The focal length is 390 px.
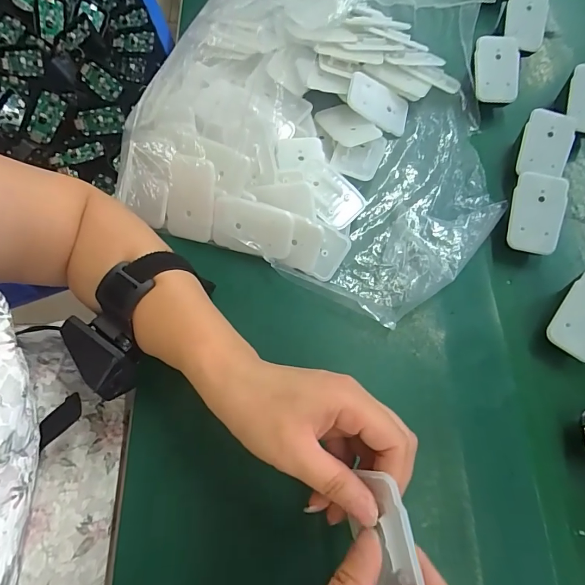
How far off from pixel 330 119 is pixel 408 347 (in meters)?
0.232

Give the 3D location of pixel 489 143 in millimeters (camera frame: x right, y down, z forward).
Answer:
(199, -151, 391)

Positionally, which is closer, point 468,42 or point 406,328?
point 406,328

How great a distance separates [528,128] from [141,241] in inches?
13.94

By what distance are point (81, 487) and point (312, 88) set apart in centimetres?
39.1

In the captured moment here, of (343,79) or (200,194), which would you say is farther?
(343,79)

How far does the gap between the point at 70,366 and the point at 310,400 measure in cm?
26.0

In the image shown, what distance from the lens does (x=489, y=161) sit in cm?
38.4

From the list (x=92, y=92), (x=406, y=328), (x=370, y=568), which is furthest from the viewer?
(x=92, y=92)

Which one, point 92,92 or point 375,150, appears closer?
point 375,150

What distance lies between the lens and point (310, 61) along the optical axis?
378 millimetres

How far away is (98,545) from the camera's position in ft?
0.946

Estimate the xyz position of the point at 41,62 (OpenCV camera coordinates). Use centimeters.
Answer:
(-33.8, -30.8, 52.1)

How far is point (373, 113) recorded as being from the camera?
14.61 inches

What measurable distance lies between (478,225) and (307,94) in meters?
0.202

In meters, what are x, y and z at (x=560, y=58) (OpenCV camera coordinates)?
(0.303, -0.264, 0.438)

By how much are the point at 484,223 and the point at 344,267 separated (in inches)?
4.96

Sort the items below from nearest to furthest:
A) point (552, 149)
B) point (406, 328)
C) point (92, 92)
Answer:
point (406, 328) → point (552, 149) → point (92, 92)

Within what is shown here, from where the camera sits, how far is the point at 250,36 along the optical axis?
37.1 centimetres

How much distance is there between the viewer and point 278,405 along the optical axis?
0.205m

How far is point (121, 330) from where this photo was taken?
26.9 centimetres

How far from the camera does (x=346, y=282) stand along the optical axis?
0.334 metres

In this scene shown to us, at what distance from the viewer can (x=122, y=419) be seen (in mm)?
340
